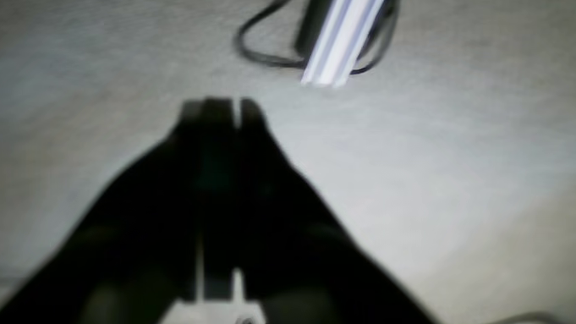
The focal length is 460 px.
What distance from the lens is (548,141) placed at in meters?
0.916

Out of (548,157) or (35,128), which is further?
(548,157)

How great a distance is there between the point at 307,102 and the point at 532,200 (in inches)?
21.49

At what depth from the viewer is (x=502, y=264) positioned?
3.815 ft

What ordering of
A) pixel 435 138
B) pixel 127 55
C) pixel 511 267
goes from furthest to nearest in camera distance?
pixel 511 267
pixel 435 138
pixel 127 55

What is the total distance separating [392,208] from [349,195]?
0.343ft

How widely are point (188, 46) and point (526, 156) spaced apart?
0.661m

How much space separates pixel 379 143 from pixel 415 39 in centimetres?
20.0

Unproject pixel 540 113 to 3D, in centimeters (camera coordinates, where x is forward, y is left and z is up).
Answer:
(87.2, -43.2, 8.2)

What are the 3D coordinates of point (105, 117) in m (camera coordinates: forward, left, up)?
(0.770, 0.320, 0.078)

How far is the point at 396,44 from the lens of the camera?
2.465 feet

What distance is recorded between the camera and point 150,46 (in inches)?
27.69

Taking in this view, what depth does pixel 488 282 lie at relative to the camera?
1.214 meters

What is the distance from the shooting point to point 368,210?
3.234ft

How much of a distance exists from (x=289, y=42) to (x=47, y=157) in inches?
19.24

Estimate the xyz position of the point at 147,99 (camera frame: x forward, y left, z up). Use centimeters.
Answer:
(75.9, 23.9, 10.6)

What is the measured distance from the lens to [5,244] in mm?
939

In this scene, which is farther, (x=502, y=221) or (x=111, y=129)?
(x=502, y=221)

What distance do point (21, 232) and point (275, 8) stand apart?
0.711 metres

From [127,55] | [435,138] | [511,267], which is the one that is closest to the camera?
[127,55]

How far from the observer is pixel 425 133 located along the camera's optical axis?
2.856 feet

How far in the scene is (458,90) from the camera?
0.819 metres
